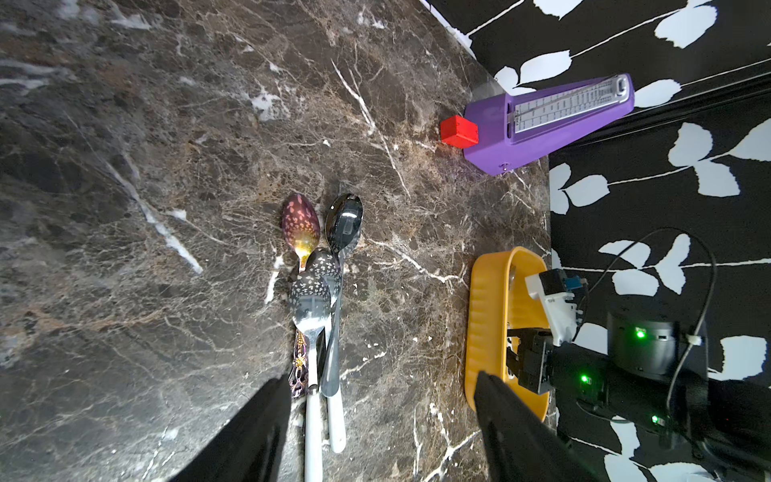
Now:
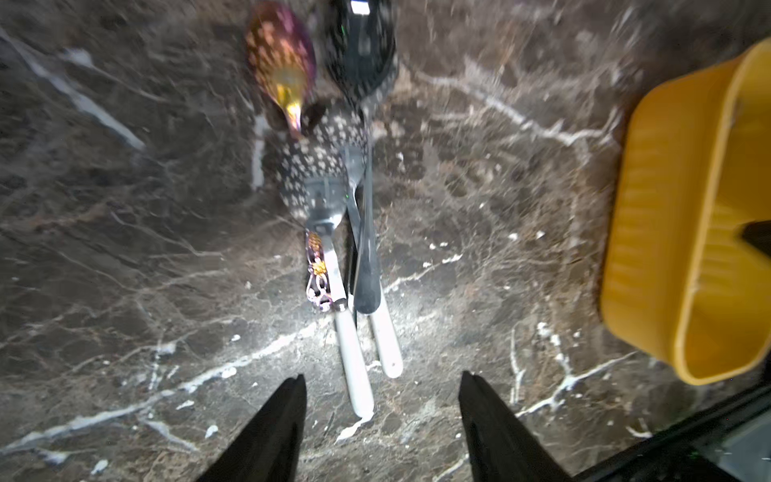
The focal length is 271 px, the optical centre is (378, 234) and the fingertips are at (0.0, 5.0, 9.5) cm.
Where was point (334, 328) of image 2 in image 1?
[302, 410]
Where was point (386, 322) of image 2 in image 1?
[338, 404]
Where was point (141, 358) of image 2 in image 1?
[146, 445]
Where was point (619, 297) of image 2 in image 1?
[473, 383]
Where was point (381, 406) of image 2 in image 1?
out of view
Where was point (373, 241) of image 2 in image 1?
[337, 341]
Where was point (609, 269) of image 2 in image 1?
[467, 362]
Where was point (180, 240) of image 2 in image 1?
[207, 339]
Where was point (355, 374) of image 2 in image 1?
[313, 450]
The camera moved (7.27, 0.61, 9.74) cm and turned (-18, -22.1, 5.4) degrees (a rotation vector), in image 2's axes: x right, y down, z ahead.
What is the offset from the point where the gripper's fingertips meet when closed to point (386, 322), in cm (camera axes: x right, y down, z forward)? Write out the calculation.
Match in image 1: (338, 404)
Lens distortion: small
Without the rotation = (338, 404) rotated by (18, 22.1, -5.4) degrees = (454, 302)
Disparity in x = 454 - 386 = 68 px
Pixels from centre = 454 - 378 = 76 px
Depth = (focal length * move right - pixels from centre * move ahead) / disparity = (271 * 7.27 - 76 * 9.74) / 68 = (1970.17 - 740.24) / 68 = 1229.93 / 68 = 18.1 cm
Right of the camera: about 0.5 cm
Down from the camera: about 5.5 cm
From the fingertips = (right, down, depth) - fingertips = (0.5, 5.5, 18.1) - (0.0, 5.0, 9.5) = (0.5, 0.5, 8.6) cm
Is that point where the fingertips would close? no
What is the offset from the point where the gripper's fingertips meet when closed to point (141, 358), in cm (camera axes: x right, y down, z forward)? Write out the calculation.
Match in image 1: (146, 445)
Lens distortion: small
Without the rotation = (146, 445) rotated by (18, 22.1, -5.4) degrees = (318, 319)
Disparity in x = 318 - 141 = 177 px
Pixels from centre = 318 - 378 = -60 px
Depth = (focal length * move right - pixels from centre * move ahead) / disparity = (271 * 7.27 - (-60) * 9.74) / 177 = (1970.17 - (-584.4)) / 177 = 2554.57 / 177 = 14.4 cm
Right of the camera: about -12.6 cm
Down from the camera: about 6.2 cm
From the fingertips = (right, down, depth) - fingertips = (-12.6, 6.2, 14.4) - (0.0, 5.0, 9.5) = (-12.6, 1.2, 4.9) cm
Is that point where the fingertips would close? no
